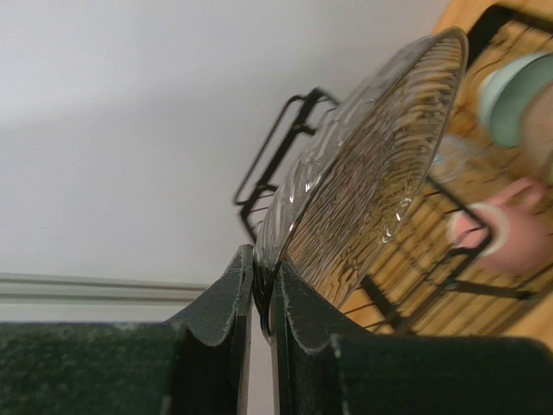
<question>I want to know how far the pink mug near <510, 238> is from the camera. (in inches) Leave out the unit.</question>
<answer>14.8</answer>
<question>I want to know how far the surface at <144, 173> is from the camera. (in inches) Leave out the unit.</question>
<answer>20.8</answer>
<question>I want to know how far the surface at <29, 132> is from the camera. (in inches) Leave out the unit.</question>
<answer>17.0</answer>
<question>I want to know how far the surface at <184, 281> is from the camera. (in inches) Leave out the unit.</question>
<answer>26.8</answer>
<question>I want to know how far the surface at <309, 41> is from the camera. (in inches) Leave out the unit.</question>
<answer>21.0</answer>
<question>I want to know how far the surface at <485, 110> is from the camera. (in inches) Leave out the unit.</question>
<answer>17.3</answer>
